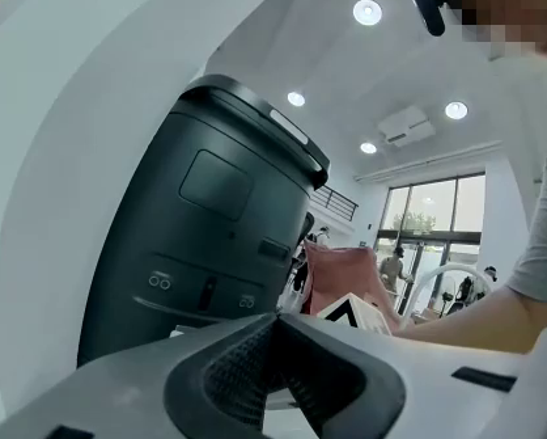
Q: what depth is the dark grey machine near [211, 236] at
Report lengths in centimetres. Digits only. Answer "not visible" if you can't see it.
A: 44.7
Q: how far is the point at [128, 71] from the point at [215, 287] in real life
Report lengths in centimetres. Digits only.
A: 45.1
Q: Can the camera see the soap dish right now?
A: No.
